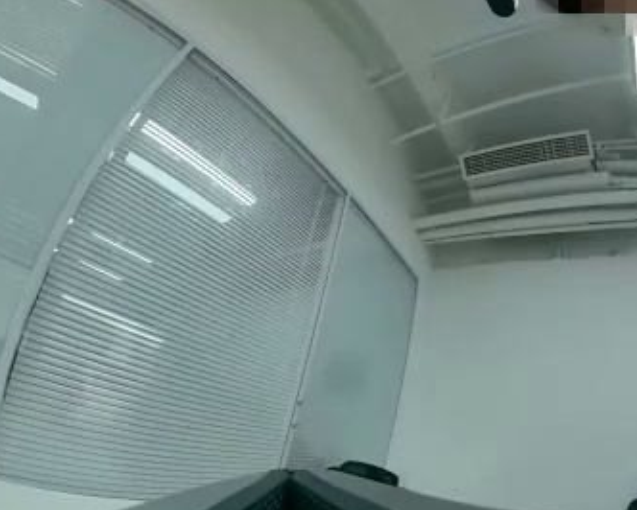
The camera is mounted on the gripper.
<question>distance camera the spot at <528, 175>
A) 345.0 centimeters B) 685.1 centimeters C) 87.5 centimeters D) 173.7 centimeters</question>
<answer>D) 173.7 centimeters</answer>
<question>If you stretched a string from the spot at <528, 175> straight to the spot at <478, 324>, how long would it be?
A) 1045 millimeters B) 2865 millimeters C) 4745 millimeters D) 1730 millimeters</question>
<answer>A) 1045 millimeters</answer>
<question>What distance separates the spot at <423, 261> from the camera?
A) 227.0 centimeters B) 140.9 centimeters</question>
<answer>A) 227.0 centimeters</answer>
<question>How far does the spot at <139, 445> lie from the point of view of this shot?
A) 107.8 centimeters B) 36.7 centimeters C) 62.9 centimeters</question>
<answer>C) 62.9 centimeters</answer>
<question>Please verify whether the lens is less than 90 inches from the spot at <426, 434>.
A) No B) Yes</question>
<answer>B) Yes</answer>
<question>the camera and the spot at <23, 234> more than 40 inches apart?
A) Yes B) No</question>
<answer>B) No</answer>
